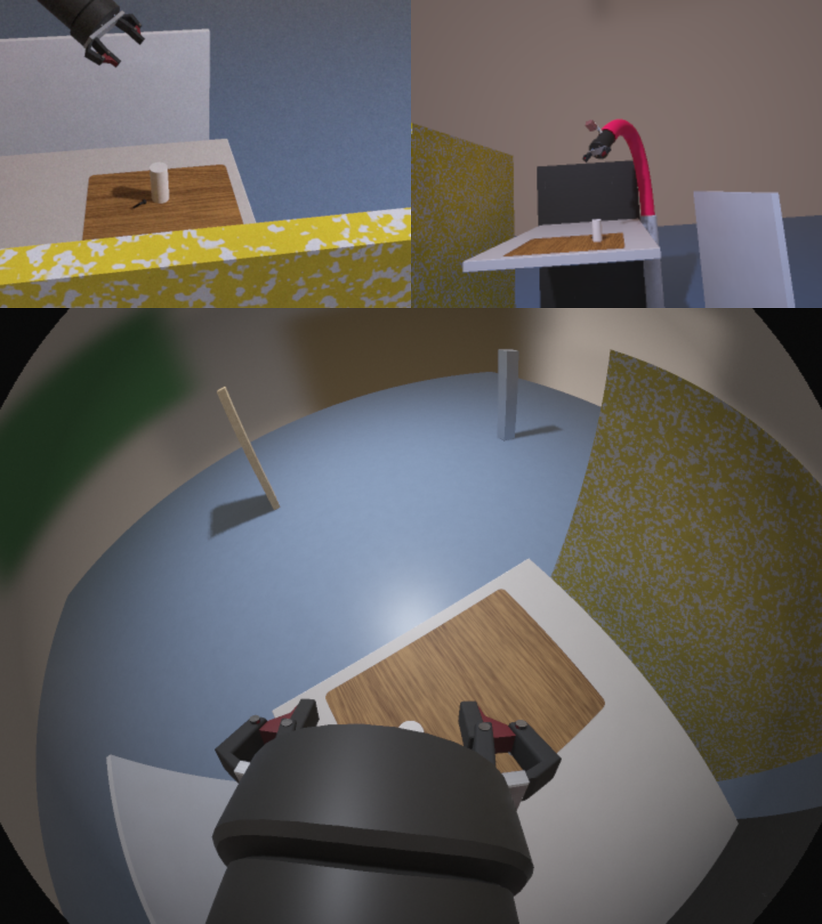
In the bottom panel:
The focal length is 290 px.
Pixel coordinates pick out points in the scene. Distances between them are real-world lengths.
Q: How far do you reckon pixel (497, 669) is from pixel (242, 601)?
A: 4.9 ft
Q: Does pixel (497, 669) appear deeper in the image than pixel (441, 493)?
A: no
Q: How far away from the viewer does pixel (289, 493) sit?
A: 6.5 ft
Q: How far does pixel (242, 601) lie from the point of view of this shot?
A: 4.7 ft
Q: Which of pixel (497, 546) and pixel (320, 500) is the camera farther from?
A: pixel (320, 500)
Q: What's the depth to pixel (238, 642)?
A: 4.2 ft
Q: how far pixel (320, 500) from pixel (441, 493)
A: 2.8 ft
